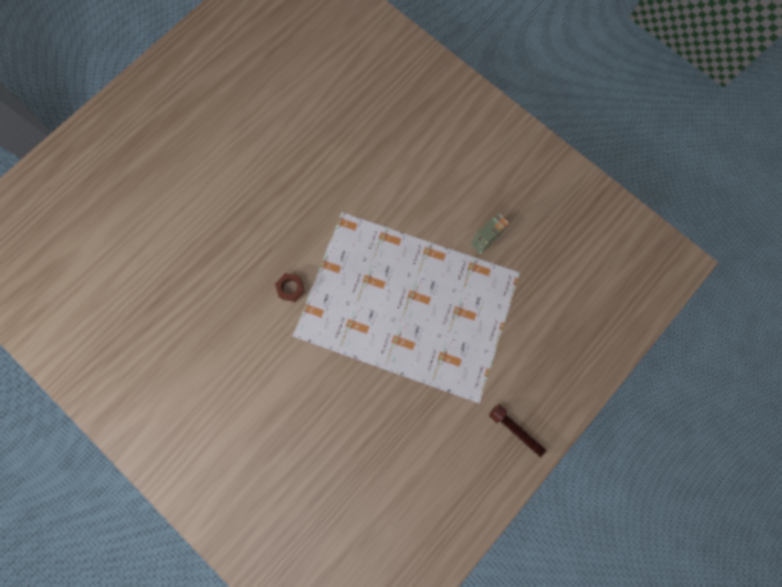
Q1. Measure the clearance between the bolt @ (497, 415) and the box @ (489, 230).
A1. 9 inches

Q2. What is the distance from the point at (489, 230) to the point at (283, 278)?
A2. 12 inches

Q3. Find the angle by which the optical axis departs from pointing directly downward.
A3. 11°

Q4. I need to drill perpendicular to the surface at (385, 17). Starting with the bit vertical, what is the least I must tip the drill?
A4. 0°

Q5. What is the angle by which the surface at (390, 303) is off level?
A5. 0°

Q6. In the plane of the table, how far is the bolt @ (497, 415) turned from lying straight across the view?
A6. 42°

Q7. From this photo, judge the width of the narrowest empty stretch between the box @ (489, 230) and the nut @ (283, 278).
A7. 11 inches

